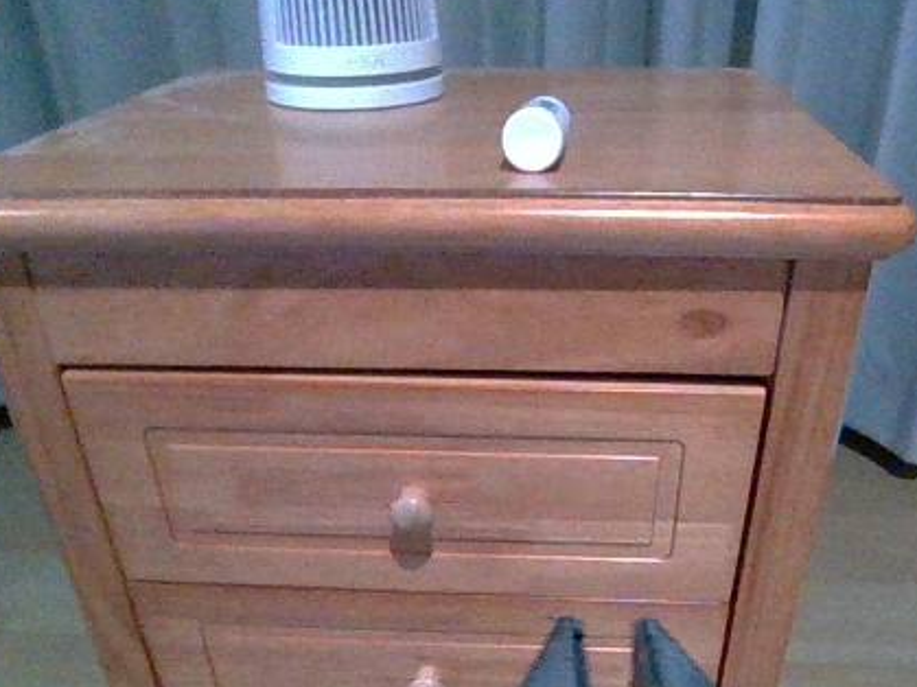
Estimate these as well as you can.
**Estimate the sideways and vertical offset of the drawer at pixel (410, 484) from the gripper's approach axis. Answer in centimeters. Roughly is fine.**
8 cm to the left / 19 cm down

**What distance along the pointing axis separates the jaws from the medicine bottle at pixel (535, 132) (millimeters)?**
361 mm

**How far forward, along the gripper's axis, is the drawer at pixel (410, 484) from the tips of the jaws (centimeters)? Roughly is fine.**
34 cm

